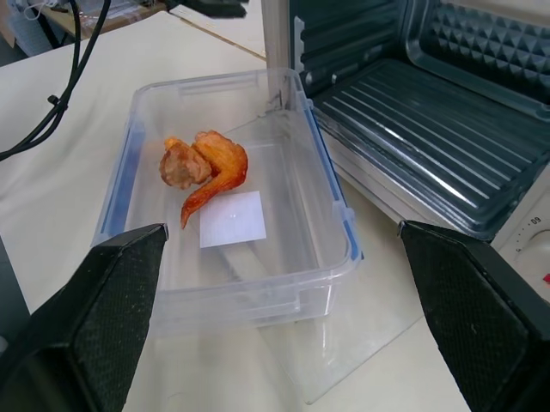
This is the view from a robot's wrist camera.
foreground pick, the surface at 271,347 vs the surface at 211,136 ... surface at 271,347
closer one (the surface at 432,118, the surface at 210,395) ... surface at 210,395
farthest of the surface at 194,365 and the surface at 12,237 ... surface at 12,237
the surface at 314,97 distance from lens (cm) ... 35
